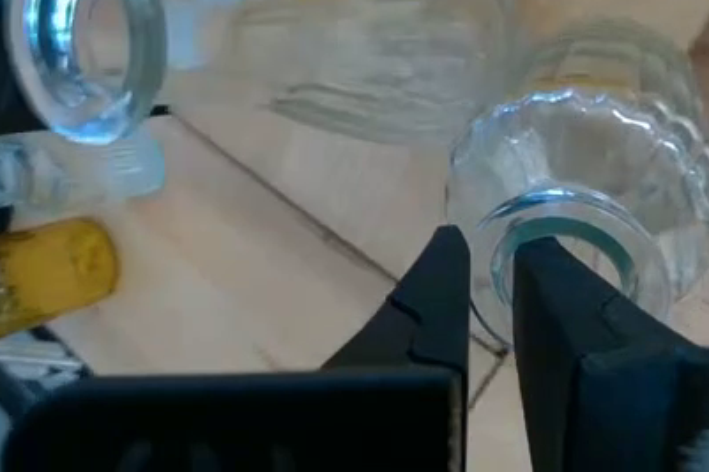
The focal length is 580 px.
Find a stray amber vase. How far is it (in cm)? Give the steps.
Pixel: (23, 276)
Edge pixels: (11, 232), (41, 322)
Size in pixels = sqrt((41 - 11)^2 + (322 - 232)^2) = 95 px
Real size ≈ 5.9 cm
Distance from the camera = focal length * real size / size in pixels = 580 * 5.9 / 95 = 36.0 cm
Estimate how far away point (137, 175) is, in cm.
35.0
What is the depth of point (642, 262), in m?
0.098
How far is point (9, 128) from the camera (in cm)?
22.2
